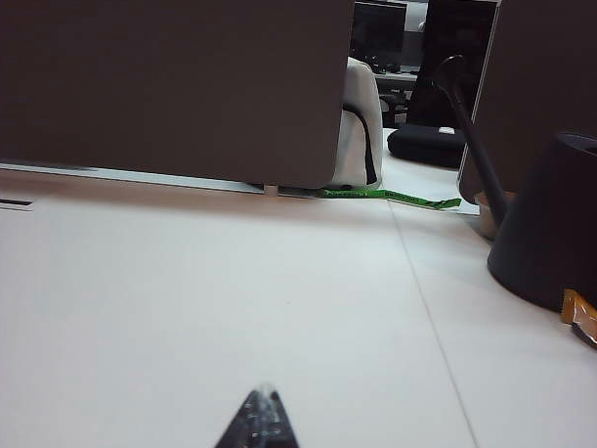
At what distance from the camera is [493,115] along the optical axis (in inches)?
26.24

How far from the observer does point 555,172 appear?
468 millimetres

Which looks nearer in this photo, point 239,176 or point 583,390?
point 583,390

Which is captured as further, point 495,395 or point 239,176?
point 239,176

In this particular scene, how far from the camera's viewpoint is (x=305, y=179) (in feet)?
2.362

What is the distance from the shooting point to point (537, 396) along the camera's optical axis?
0.359 metres

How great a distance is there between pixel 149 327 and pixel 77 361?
63 mm

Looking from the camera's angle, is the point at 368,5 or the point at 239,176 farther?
the point at 368,5

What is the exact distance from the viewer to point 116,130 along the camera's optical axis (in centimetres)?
70.3

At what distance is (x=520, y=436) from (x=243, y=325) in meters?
0.236

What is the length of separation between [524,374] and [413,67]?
3.928 metres

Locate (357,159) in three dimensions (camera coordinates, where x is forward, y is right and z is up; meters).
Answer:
(0.759, 0.101, 0.110)

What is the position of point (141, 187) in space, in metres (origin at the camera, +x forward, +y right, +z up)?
(0.724, -0.254, 0.059)

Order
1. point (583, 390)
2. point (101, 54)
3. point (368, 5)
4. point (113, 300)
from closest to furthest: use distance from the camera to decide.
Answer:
point (583, 390) → point (113, 300) → point (101, 54) → point (368, 5)

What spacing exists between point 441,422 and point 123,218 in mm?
468

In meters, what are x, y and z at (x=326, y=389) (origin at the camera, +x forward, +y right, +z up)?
(0.346, 0.022, -0.128)

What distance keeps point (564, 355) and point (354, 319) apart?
7.69 inches

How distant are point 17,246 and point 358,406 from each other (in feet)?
1.383

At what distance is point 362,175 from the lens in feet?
2.524

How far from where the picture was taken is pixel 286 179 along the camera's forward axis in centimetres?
72.1

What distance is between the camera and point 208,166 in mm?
719

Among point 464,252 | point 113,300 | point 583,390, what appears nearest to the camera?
point 583,390

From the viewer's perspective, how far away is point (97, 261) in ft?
1.631
